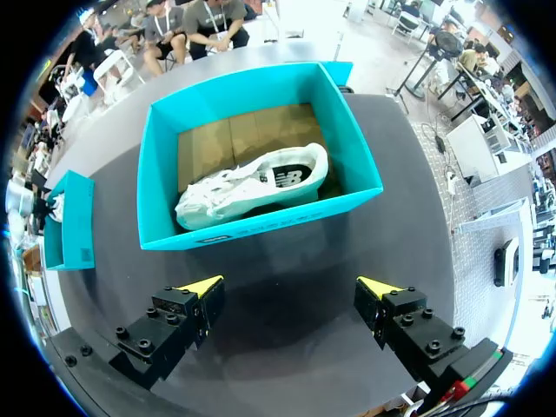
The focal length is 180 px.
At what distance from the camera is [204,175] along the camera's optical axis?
14.33 inches

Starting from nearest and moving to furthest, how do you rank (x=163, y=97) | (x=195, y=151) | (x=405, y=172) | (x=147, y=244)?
(x=147, y=244) < (x=163, y=97) < (x=195, y=151) < (x=405, y=172)

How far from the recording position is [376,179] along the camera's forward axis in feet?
0.794

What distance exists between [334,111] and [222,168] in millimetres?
258

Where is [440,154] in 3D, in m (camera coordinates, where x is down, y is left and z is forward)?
(-0.615, -1.545, 1.347)

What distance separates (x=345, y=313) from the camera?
13.23 inches

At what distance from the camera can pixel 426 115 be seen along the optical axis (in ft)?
4.720

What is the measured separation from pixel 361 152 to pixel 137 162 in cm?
56.0

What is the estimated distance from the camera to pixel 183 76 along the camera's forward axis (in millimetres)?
1222

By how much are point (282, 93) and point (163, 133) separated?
0.944ft

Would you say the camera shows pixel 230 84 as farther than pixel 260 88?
No

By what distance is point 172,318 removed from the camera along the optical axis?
0.055 metres

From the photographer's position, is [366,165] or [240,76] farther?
[240,76]

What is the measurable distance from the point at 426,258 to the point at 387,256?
13.7 centimetres

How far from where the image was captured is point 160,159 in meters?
0.290

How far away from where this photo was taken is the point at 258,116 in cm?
39.6

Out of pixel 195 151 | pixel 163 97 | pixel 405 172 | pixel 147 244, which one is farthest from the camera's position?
pixel 405 172

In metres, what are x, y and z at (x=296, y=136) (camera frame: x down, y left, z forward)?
(-0.175, -0.014, 0.392)

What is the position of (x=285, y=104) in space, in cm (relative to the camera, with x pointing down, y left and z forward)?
(-27.3, 1.3, 40.1)

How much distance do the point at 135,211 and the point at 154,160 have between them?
0.186 m

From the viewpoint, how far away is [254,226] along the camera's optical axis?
0.836 feet

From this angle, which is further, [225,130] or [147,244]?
[225,130]

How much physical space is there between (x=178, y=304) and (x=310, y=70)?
0.430 metres
